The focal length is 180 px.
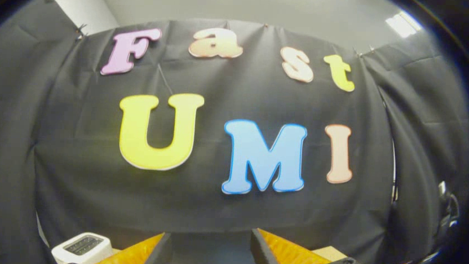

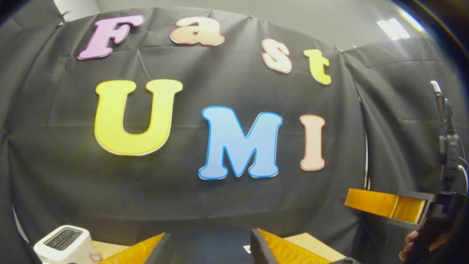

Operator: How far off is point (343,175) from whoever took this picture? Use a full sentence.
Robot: The distance between the camera and point (343,175) comes out to 865mm.
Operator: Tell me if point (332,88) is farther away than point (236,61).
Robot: Yes
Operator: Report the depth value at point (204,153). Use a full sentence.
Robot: The range from the camera to point (204,153) is 650mm.
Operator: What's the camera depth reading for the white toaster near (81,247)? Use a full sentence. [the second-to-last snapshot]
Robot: Relative to the camera, the white toaster near (81,247) sits at a depth of 275mm.
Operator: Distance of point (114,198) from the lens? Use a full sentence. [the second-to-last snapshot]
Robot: The distance between the lens and point (114,198) is 543mm.
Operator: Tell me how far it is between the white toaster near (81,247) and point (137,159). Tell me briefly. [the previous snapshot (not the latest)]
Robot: Straight-line distance, the white toaster near (81,247) to point (137,159): 439mm.
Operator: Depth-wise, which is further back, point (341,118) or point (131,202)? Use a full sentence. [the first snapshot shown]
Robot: Comparing point (341,118) with point (131,202), the object at greater depth is point (341,118).
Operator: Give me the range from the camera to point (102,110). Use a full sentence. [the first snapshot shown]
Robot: Along the camera's viewing axis, point (102,110) is 609mm out.
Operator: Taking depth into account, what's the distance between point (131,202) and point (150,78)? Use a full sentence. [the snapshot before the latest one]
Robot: As the crow flies, point (131,202) to point (150,78) is 595mm.
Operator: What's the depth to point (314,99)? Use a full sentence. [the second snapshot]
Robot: The range from the camera to point (314,99) is 876mm.
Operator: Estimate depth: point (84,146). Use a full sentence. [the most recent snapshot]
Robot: From where the picture was taken, point (84,146) is about 494mm away.
